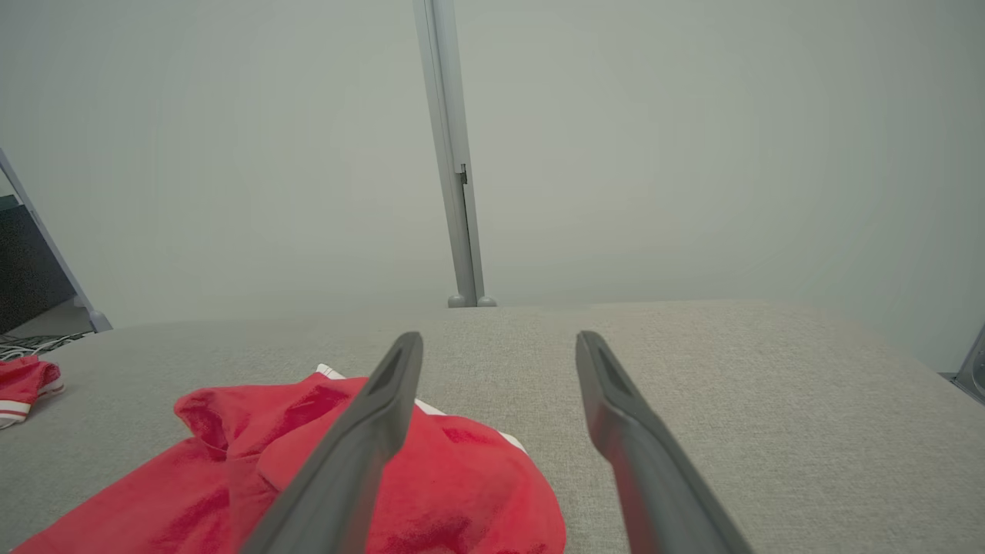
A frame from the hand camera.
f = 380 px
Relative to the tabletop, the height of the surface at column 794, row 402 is 0.0 centimeters.
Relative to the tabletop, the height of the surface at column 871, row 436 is 0.0 centimeters.
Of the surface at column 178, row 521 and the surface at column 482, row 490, the surface at column 482, row 490 is higher.
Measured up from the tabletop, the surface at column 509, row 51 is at 30.3 centimeters.
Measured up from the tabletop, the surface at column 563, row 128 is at 18.8 centimeters.
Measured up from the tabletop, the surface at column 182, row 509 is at 2.9 centimeters.
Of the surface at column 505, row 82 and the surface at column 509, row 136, the surface at column 509, row 136 is lower.
